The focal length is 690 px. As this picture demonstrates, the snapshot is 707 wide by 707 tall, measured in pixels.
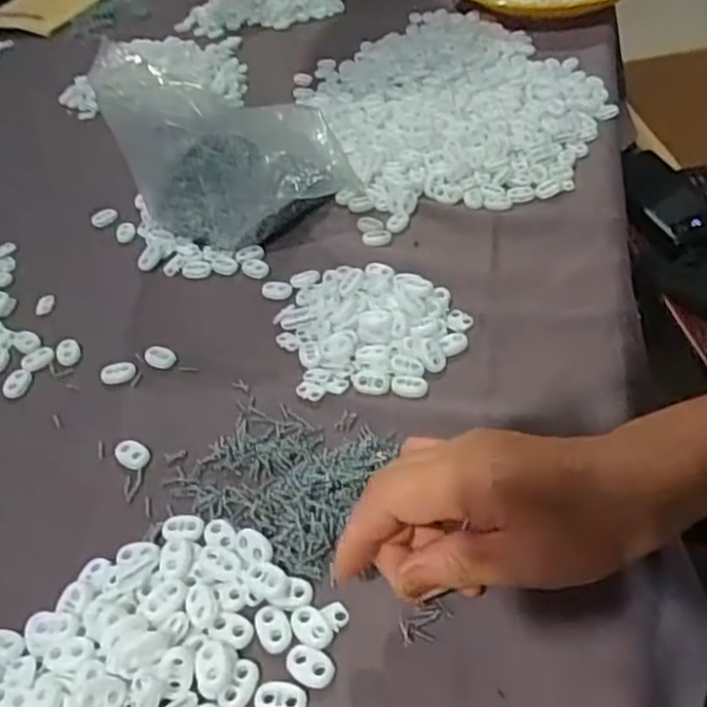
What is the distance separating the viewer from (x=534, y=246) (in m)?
0.511

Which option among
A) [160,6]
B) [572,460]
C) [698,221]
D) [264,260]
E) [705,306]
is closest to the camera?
[572,460]

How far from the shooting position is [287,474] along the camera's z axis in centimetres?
38.2

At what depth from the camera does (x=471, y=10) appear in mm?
776

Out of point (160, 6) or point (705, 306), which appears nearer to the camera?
point (705, 306)

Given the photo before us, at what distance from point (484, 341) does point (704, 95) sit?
1.048 meters

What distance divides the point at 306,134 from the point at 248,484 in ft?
0.809

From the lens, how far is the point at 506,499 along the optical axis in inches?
10.45

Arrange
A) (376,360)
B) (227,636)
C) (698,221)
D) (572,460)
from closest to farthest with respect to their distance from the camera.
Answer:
(572,460)
(227,636)
(376,360)
(698,221)

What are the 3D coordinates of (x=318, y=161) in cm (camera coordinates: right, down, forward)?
(-2.4, -13.1, 47.3)

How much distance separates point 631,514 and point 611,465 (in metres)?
0.021

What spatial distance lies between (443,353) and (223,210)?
0.207 m

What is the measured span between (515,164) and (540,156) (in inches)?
0.88

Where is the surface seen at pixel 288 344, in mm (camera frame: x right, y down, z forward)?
(-43, -6, 461)

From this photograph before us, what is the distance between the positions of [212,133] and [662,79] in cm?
101.7

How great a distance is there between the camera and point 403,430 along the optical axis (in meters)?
0.399

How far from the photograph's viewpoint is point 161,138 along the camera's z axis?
0.470 metres

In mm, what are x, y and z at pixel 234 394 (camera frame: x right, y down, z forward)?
(-75, 26, 435)

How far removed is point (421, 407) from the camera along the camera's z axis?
412mm

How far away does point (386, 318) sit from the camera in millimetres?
447

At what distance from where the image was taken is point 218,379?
44.4cm

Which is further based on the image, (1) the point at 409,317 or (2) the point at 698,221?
(2) the point at 698,221

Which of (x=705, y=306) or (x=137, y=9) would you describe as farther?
(x=137, y=9)
